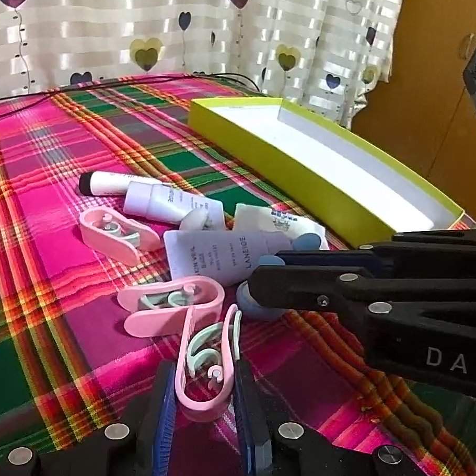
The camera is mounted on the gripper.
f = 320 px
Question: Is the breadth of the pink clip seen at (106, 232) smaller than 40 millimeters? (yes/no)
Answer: yes

